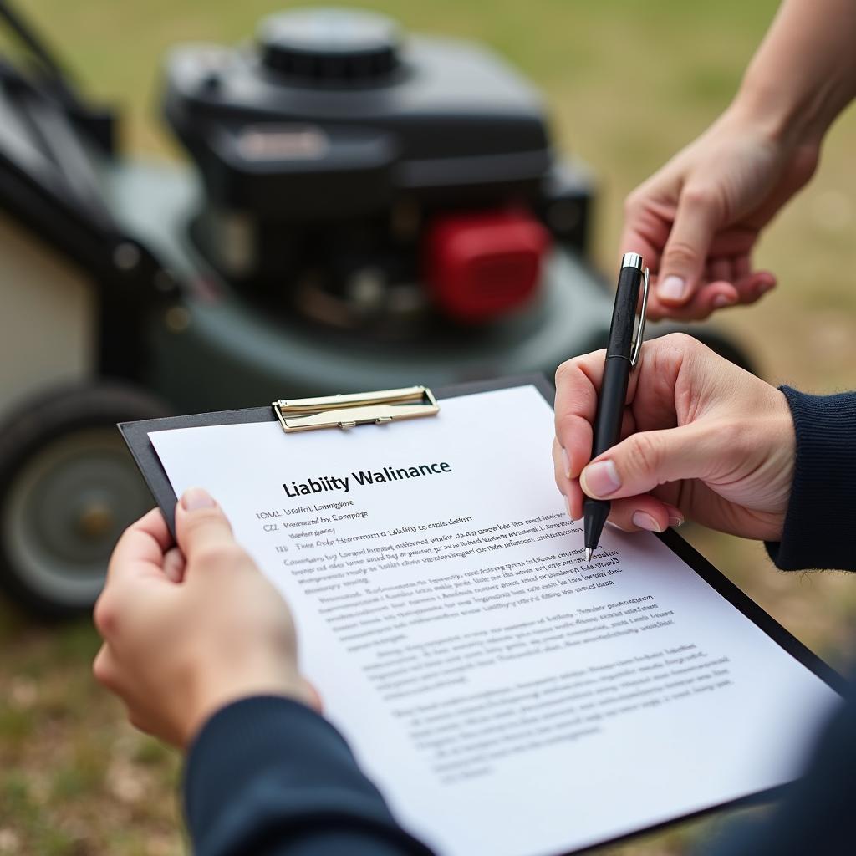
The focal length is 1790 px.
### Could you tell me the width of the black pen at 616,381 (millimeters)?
~11 mm

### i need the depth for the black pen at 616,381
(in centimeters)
~81.2 cm

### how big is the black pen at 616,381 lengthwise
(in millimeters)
~143 mm

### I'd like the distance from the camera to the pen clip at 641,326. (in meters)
~0.841 m

